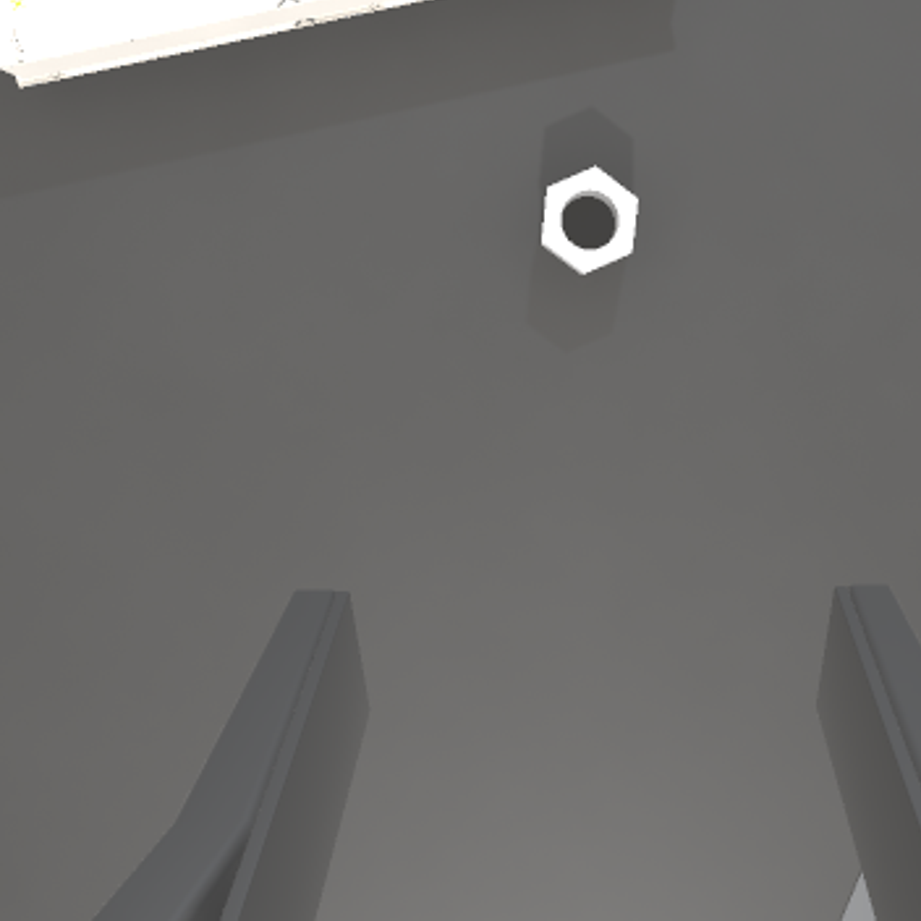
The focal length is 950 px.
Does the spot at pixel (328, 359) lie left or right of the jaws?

The spot at pixel (328, 359)? left.

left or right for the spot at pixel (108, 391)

That's left.

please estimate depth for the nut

It's about 10.4 inches away.

